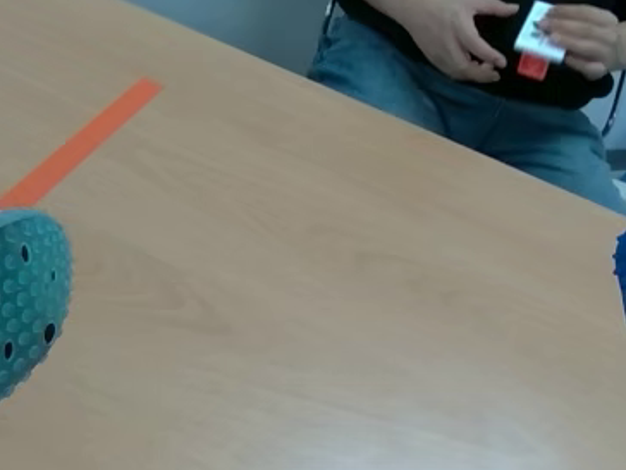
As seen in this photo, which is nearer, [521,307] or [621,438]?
[621,438]

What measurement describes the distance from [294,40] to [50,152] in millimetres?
725

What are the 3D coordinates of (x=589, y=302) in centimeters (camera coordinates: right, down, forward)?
(21.8, 5.4, 51.1)

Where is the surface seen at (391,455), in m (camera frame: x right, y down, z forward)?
(0.046, 0.129, 0.394)

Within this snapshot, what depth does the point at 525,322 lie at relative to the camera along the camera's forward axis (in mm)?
484

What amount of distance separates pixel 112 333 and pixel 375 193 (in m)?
0.23

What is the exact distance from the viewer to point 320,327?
446 millimetres

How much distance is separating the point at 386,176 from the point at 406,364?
183 millimetres

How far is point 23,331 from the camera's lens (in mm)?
110

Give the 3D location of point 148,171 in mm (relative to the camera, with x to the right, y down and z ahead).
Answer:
(-118, -47, 511)

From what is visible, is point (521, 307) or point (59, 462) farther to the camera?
point (521, 307)

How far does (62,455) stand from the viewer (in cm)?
36.3

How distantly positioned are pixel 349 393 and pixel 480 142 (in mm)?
595

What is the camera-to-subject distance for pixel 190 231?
18.94 inches

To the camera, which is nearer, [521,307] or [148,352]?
[148,352]

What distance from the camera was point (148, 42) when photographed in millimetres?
622

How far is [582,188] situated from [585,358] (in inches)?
18.34

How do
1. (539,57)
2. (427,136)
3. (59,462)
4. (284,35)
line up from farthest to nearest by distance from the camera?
(284,35)
(539,57)
(427,136)
(59,462)

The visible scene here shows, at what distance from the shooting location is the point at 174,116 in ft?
1.83

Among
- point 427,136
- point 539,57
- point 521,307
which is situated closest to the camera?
point 521,307

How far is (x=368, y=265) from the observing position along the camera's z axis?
1.613ft

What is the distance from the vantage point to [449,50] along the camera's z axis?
72.0 centimetres

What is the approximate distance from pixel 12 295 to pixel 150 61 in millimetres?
531
